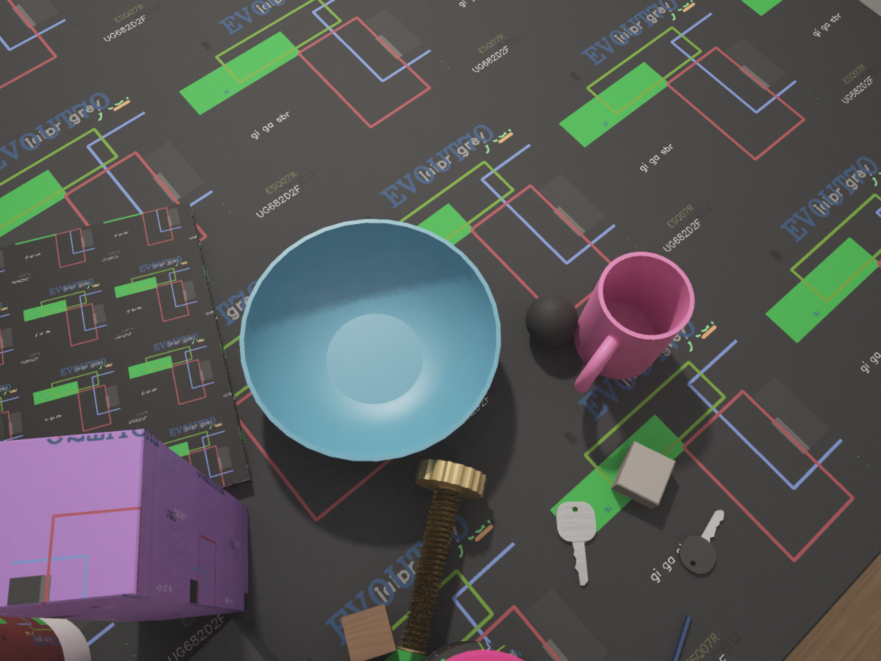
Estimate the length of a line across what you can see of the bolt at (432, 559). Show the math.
Actual span ≈ 11.9 cm
Endpoints: (412, 652), (454, 463)
Apparent span = √((454 - 412)² + (652 - 463)²) = 194 px
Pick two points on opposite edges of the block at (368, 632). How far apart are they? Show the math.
Actual span ≈ 2.9 cm
Endpoints: (346, 639), (391, 627)
Apparent span = √((391 - 346)² + (639 - 627)²) = 47 px
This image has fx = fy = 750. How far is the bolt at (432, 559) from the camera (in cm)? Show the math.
Distance from the camera = focal length · actual span / apparent span = 750 · 11.9 / 194 = 46.0 cm
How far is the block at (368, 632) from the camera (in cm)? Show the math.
Distance from the camera = focal length · actual span / apparent span = 750 · 2.9 / 47 = 46.3 cm
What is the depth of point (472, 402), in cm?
51.6
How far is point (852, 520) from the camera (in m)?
0.54
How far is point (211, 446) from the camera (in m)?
0.53
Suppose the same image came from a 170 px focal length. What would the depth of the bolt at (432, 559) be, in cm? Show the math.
Distance from the camera = focal length · actual span / apparent span = 170 · 11.9 / 194 = 10.4 cm
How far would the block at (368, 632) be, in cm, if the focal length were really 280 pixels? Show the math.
Distance from the camera = focal length · actual span / apparent span = 280 · 2.9 / 47 = 17.3 cm
